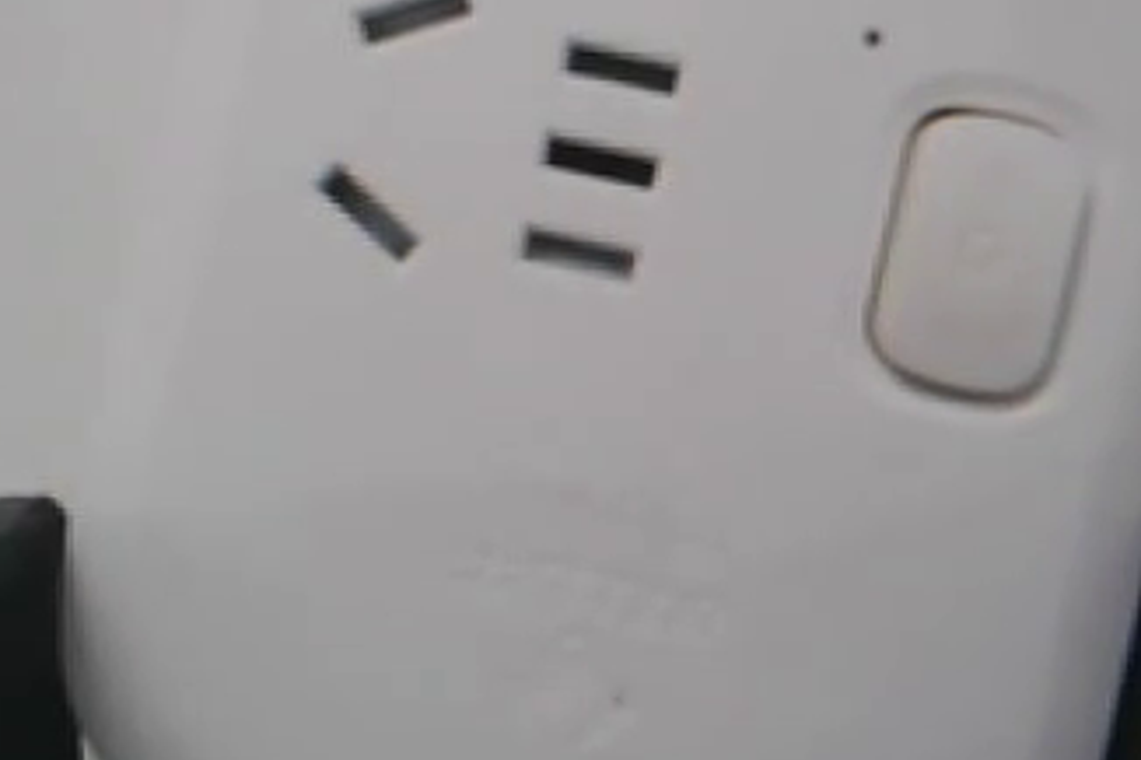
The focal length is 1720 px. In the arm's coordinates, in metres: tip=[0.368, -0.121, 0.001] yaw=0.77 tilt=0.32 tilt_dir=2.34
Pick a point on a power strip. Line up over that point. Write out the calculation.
Power strip: at (624, 520)
Spot straight below the gripper: (605, 687)
Error right in the picture ~ 0.001 m
Error up in the picture ~ 0.013 m
Picture right, in the arm's axes = (cos(yaw), sin(yaw)) = (cos(0.77), sin(0.77)) = (0.718, 0.696)
Picture up, in the arm's axes = (-sin(yaw), cos(yaw)) = (-0.696, 0.718)
Move = error right * picture right + error up * picture up = 0.001 * (0.718, 0.696) + 0.013 * (-0.696, 0.718) = (-0.008, 0.010) m
Target = tip + move = (0.368, -0.121) + (-0.008, 0.010) = (0.360, -0.111) m
Distance to move = sqrt((-0.008)**2 + 0.010**2) = 0.013 m
Already lined up (within 0.02 m)? 0.013 < 0.02, so yes
